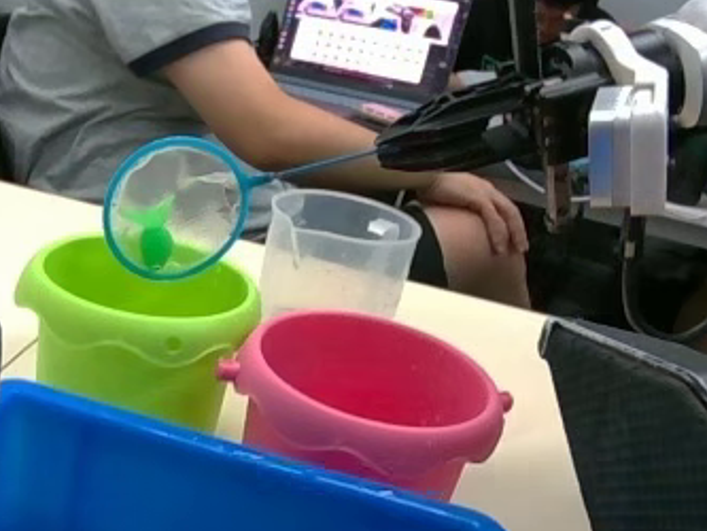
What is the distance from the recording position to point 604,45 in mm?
383

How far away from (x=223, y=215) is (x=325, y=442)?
13.0 cm

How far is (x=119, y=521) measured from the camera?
11.89 inches

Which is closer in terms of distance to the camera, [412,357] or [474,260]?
[412,357]

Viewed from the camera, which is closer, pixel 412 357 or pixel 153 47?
pixel 412 357

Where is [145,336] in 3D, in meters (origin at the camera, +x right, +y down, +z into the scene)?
(-0.089, 0.030, 0.348)

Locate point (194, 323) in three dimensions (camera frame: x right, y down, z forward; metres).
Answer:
(-0.070, 0.025, 0.358)

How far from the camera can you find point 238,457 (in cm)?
29.2

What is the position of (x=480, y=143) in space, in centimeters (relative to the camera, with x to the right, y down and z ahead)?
(5.9, -5.7, 41.0)

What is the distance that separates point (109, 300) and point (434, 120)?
0.189 metres

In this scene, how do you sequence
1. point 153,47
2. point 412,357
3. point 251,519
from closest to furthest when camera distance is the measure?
1. point 251,519
2. point 412,357
3. point 153,47

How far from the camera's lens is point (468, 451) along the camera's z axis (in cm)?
33.0

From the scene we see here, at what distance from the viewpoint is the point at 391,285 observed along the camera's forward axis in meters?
0.495

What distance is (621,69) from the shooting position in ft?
1.197

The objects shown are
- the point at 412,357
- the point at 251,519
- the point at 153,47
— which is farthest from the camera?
the point at 153,47

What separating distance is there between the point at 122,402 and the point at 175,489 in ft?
0.247

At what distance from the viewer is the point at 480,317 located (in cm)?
67.2

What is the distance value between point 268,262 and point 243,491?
0.744 ft

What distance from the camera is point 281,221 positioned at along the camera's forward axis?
47.4 centimetres

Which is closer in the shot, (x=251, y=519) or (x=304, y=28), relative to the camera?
(x=251, y=519)

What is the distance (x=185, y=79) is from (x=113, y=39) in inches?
3.64

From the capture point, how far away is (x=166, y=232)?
1.293 ft

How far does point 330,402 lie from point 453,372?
0.064m
